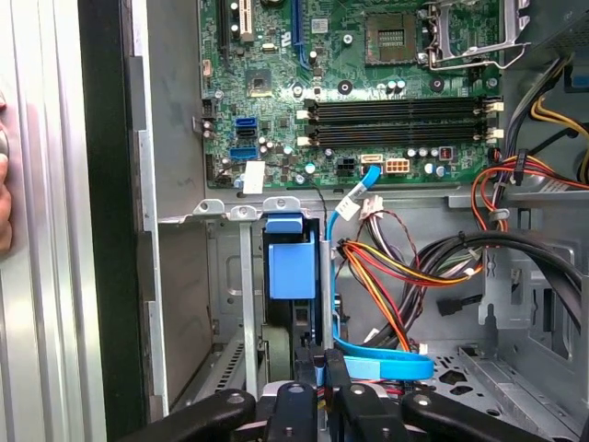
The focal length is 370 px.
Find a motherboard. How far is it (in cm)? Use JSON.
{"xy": [322, 89], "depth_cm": 29.9}
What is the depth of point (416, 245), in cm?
31.3
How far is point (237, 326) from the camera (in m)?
0.329
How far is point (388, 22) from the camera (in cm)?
29.2
